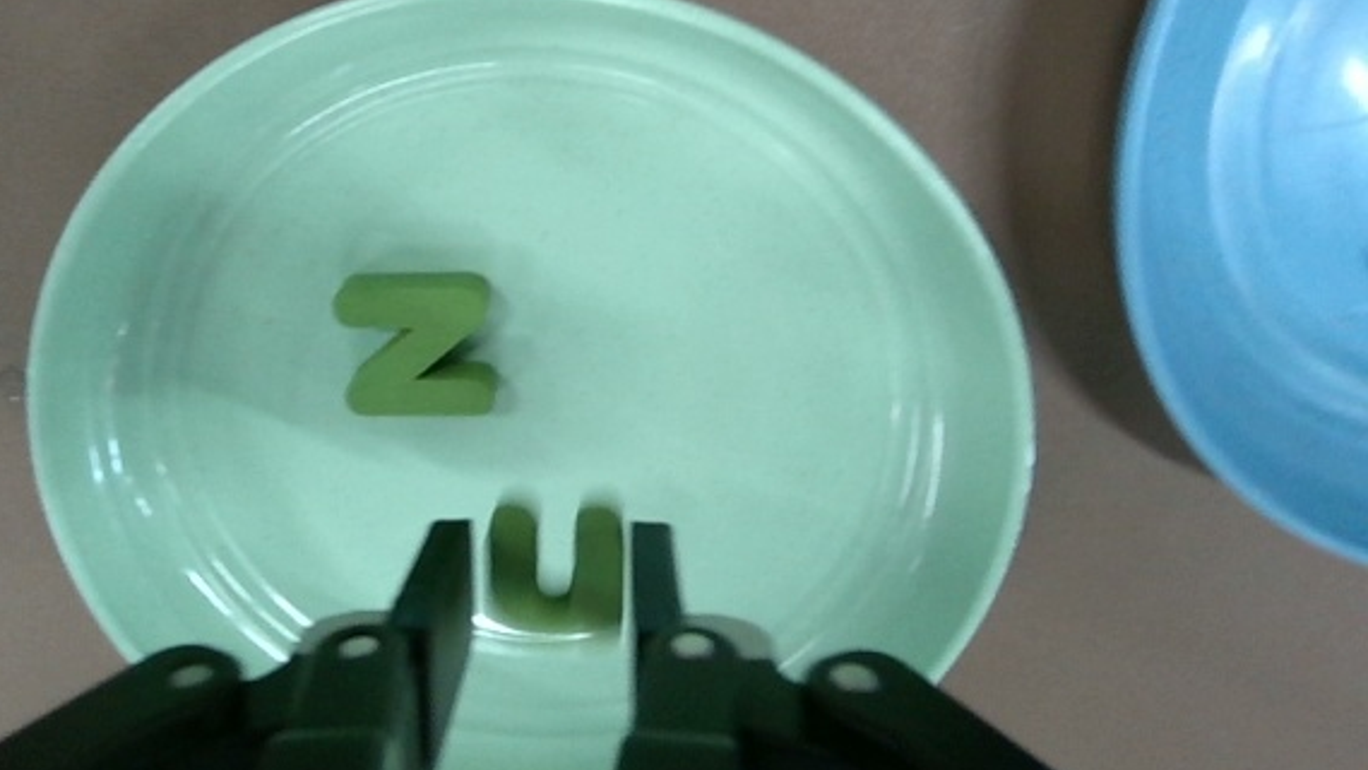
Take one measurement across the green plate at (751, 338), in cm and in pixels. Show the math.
Physical size ≈ 18.1 cm
Edge pixels: (37, 321), (1018, 328)
Size in pixels = √((1018 − 37)² + (328 − 321)²) = 981 px
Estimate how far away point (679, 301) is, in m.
0.194
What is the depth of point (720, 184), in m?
0.184
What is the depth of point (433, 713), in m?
0.127
